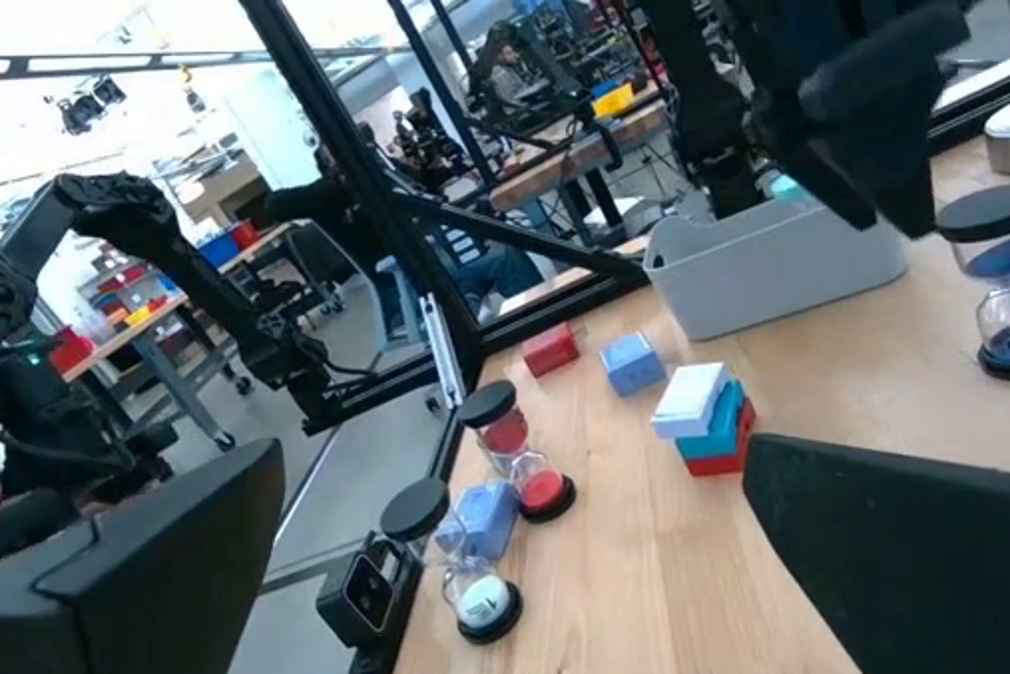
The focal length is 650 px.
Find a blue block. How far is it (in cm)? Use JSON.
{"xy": [630, 359], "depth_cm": 56.4}
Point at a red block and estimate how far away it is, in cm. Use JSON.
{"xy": [550, 349], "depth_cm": 69.4}
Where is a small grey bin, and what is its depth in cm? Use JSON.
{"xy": [750, 268], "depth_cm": 52.5}
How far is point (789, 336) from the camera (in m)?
0.513
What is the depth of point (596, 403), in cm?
58.5
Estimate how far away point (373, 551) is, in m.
0.467
